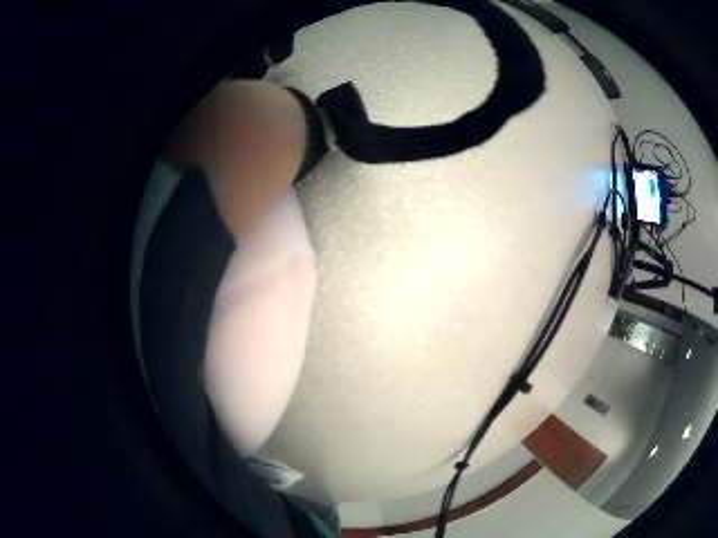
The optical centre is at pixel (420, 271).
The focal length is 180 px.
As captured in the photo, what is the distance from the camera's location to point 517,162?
0.092 metres

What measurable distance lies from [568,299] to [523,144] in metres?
0.131

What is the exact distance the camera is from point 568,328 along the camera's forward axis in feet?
0.449

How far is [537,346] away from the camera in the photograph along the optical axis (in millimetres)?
131

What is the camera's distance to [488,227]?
0.312 feet

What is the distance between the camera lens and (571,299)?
0.126m

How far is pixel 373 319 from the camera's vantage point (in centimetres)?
9.3

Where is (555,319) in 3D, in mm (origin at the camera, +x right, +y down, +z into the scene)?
(118, 42, 129)

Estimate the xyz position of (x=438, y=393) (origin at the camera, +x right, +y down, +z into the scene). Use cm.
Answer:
(1.3, 8.8, 11.3)

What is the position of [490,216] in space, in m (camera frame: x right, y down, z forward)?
(0.038, -0.030, 0.094)

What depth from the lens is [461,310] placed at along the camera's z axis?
10.2 centimetres

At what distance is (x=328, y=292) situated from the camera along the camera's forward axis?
0.085 metres

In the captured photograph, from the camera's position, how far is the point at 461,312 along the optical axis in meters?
0.102
